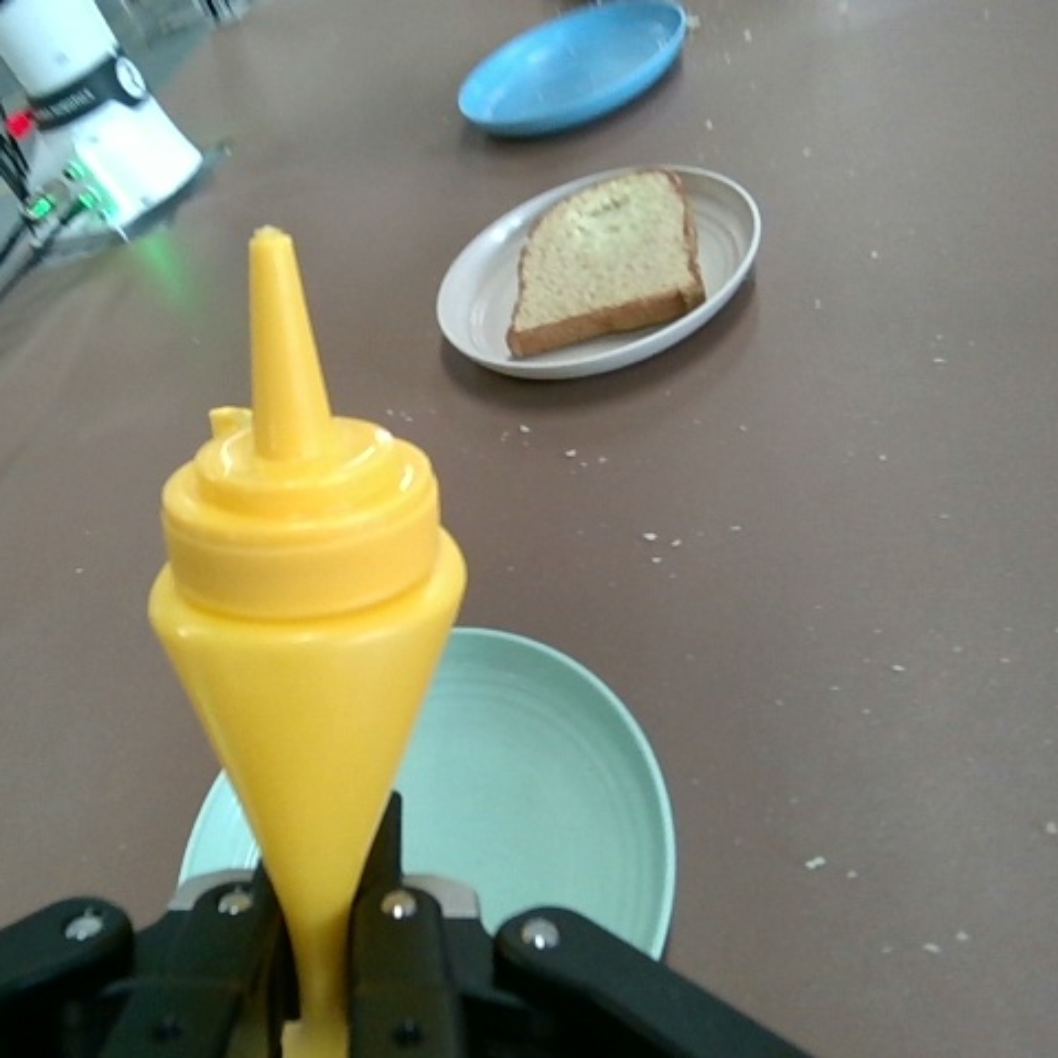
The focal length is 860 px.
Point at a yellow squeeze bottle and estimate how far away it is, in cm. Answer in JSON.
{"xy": [311, 585], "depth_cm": 10.4}
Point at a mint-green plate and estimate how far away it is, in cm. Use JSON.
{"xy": [536, 803], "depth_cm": 33.3}
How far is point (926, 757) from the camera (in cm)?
29.4
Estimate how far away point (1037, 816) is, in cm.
27.0
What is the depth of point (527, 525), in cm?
43.5
